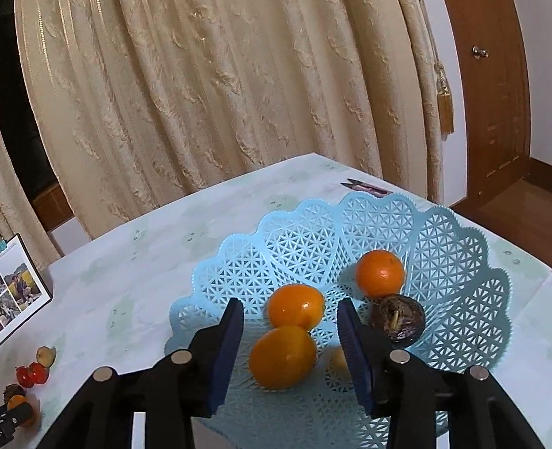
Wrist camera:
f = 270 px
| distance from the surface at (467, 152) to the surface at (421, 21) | 0.797 meters |
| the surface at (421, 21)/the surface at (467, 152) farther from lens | The surface at (467, 152) |
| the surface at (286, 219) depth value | 0.247 meters |
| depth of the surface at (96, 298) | 0.321 meters |
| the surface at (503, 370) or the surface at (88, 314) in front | The surface at (503, 370) |
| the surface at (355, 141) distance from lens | 0.796 meters |
